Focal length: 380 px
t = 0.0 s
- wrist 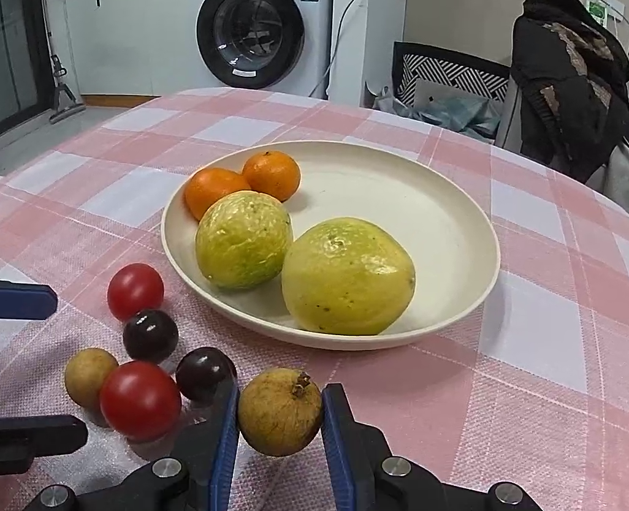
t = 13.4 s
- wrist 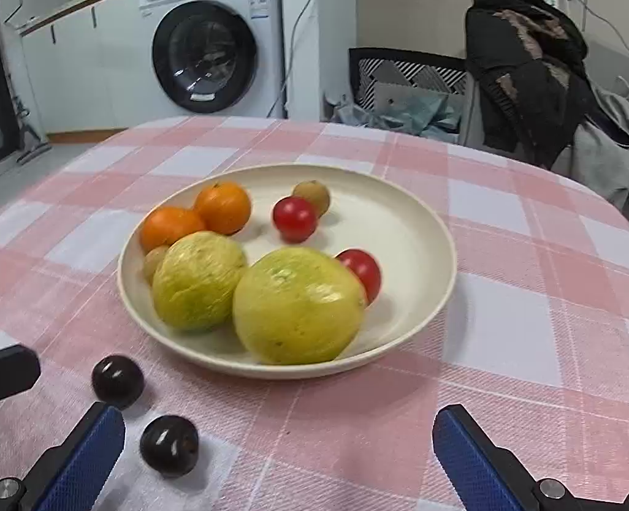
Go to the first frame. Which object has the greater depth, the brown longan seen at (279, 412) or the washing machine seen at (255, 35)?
The washing machine.
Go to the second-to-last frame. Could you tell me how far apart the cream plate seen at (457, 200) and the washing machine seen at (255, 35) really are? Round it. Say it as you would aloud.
One hundred fifty-five centimetres.
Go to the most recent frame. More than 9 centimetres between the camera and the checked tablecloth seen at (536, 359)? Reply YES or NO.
YES.
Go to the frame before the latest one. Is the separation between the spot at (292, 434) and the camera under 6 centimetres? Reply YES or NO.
NO.
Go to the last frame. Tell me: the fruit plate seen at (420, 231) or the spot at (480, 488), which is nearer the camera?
The spot at (480, 488).
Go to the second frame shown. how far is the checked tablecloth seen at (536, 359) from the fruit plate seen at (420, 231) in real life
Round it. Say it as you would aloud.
Eleven centimetres.
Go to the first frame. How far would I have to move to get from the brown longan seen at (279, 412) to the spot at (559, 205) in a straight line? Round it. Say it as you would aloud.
Thirty-six centimetres.
